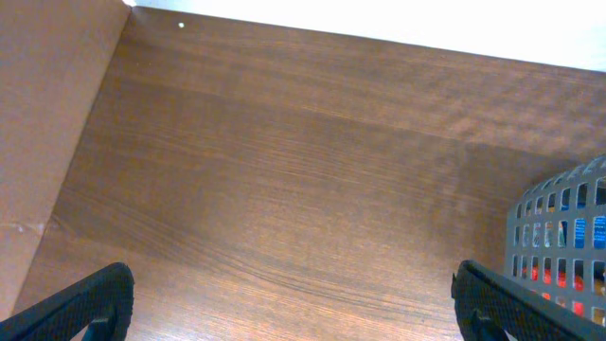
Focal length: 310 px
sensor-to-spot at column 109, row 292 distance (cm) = 7.8
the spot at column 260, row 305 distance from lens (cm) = 43.8
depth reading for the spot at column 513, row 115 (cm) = 46.3
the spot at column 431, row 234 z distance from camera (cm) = 43.7
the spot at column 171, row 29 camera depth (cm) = 56.1
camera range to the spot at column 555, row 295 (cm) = 27.6
